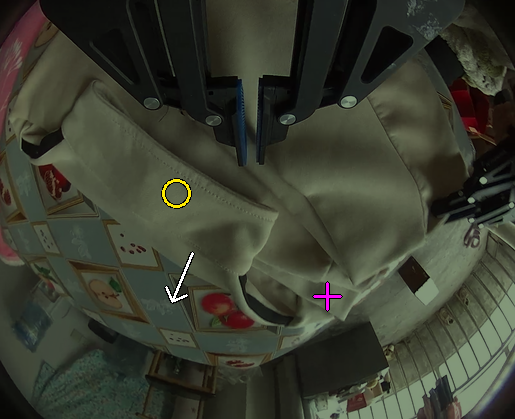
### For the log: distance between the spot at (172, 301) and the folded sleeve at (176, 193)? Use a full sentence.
The real-world distance between the spot at (172, 301) and the folded sleeve at (176, 193) is approximately 17.6 cm.

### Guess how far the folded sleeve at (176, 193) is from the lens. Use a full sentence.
From the lens, the folded sleeve at (176, 193) is about 12.3 cm away.

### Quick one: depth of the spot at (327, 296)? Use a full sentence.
Along the camera's viewing axis, the spot at (327, 296) is 18.4 cm out.

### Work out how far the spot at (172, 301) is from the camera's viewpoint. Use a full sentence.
The spot at (172, 301) appears at a camera distance of 22.5 cm.

